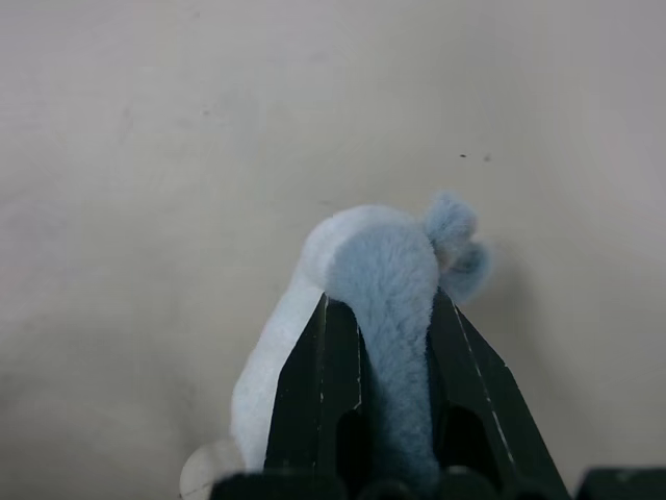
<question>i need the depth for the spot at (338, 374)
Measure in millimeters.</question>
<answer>62 millimeters</answer>
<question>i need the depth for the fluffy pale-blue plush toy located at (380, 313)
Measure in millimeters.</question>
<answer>71 millimeters</answer>
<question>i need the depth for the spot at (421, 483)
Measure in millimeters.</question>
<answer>62 millimeters</answer>
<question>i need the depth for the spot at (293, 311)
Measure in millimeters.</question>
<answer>95 millimeters</answer>
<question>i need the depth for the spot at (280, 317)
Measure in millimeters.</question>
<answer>103 millimeters</answer>
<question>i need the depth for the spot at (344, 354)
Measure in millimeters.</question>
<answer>65 millimeters</answer>
